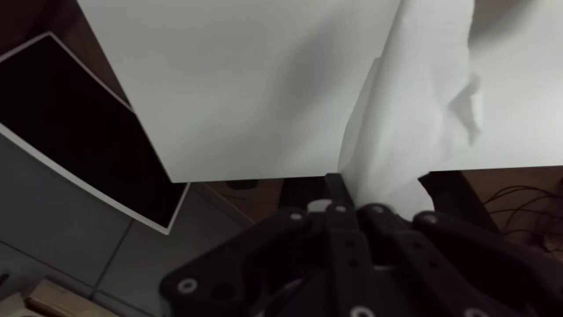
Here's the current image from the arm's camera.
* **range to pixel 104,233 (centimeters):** 112
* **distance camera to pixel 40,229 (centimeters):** 97
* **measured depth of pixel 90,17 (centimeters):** 48
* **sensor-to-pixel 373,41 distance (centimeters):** 46
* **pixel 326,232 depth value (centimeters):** 11
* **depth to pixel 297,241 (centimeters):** 12
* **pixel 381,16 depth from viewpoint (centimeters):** 44
